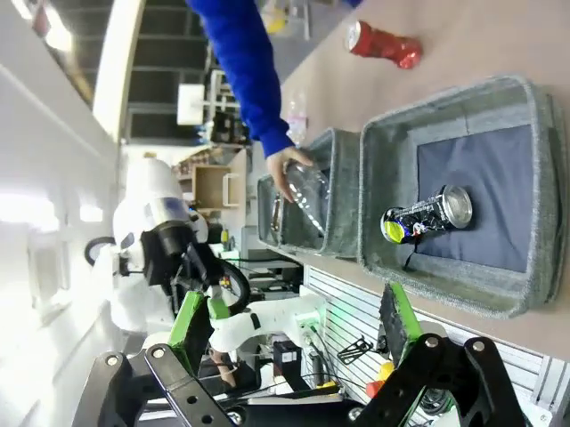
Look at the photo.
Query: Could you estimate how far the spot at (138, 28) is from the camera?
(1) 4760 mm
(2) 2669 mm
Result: 1
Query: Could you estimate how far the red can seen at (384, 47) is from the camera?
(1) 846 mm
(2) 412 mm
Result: 2
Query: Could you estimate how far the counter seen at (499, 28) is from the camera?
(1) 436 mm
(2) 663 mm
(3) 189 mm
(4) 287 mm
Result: 4
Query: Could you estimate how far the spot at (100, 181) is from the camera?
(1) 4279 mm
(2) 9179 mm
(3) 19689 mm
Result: 1
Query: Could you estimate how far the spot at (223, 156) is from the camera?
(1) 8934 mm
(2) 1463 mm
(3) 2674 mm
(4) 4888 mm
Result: 4
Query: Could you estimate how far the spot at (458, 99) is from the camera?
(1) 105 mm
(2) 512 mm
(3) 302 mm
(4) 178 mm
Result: 3
